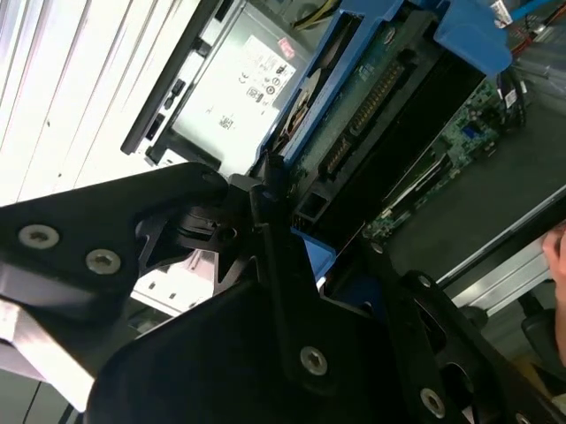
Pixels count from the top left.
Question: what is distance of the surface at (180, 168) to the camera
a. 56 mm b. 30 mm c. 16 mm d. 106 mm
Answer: d. 106 mm

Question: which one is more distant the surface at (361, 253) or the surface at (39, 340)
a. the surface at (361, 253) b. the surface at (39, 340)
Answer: a. the surface at (361, 253)

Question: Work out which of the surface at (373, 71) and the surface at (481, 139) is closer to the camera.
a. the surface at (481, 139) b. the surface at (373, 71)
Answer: b. the surface at (373, 71)

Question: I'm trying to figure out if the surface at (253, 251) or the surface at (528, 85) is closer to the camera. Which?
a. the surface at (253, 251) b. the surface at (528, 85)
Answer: a. the surface at (253, 251)

